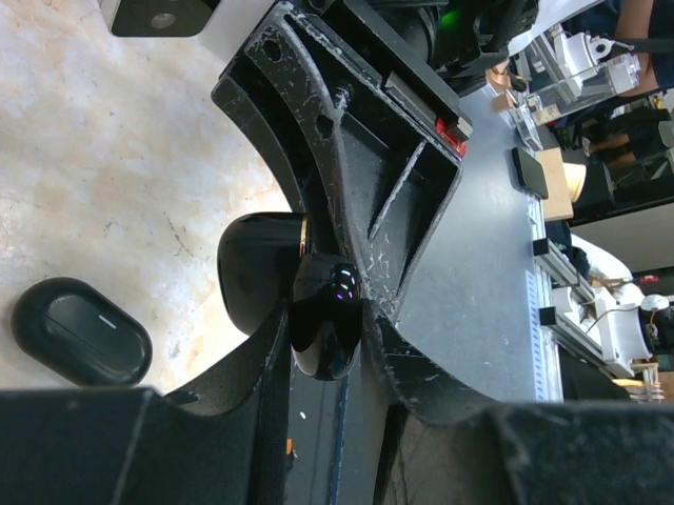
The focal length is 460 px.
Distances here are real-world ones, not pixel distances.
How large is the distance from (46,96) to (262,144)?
13.2 cm

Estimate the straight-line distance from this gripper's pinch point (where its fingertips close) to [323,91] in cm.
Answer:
7.9

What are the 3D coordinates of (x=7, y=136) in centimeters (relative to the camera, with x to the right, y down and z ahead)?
(-16.2, -5.7, 21.8)

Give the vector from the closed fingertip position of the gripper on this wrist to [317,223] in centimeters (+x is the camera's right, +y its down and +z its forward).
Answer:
(-0.5, -3.1, 3.9)

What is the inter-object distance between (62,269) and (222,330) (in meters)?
0.10

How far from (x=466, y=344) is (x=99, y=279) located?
0.41 metres

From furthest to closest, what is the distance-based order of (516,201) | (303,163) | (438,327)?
1. (516,201)
2. (438,327)
3. (303,163)

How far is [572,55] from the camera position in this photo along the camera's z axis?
1.24 meters

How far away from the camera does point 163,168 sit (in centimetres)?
28.2

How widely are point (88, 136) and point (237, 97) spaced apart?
0.370 feet

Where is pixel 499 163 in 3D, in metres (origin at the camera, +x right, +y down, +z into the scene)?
(0.268, -0.147, 0.755)

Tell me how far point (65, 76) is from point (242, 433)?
0.865 feet

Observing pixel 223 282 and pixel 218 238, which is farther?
pixel 218 238

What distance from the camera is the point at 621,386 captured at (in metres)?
0.96

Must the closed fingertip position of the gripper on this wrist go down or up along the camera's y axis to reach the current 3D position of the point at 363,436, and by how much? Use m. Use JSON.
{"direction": "down", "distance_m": 0.125}

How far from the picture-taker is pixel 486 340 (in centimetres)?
56.5

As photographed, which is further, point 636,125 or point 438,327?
point 636,125

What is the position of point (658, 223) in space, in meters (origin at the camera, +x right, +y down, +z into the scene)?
(2.677, -0.241, 3.801)

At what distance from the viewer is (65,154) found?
23.8cm

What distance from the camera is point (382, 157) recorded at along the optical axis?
193 millimetres

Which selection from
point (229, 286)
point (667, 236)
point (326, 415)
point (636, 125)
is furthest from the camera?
point (636, 125)

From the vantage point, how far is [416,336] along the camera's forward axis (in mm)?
448

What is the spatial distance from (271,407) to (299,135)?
0.14 m

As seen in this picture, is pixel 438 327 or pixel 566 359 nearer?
pixel 438 327

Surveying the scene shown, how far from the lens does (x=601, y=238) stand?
13.176 feet

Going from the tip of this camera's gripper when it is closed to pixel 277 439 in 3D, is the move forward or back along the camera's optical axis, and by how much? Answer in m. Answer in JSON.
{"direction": "back", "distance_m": 0.055}

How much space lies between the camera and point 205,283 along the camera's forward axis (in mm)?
287
